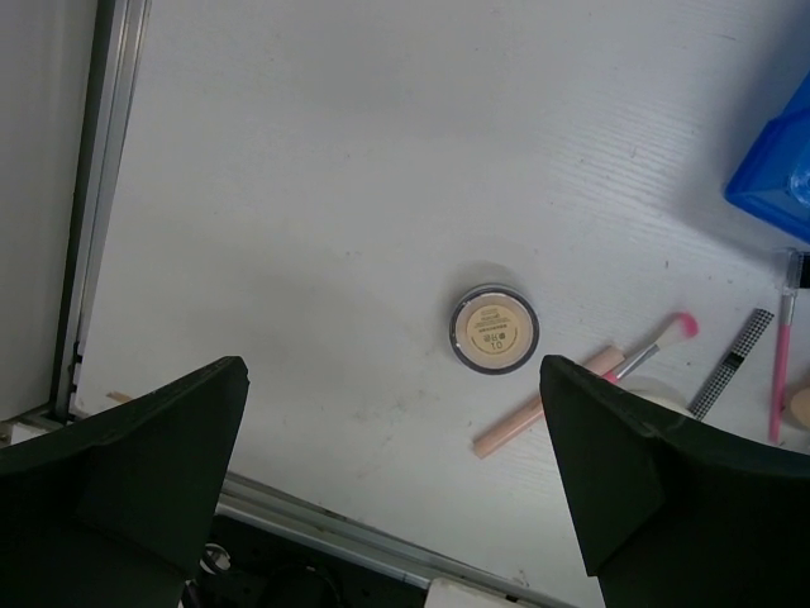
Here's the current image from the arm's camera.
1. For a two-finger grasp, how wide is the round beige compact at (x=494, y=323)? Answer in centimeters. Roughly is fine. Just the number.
6
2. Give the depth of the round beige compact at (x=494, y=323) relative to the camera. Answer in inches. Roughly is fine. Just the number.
13
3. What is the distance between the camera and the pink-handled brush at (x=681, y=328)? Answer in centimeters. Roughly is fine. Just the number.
34
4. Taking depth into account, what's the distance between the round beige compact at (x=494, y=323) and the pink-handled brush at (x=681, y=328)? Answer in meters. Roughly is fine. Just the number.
0.13
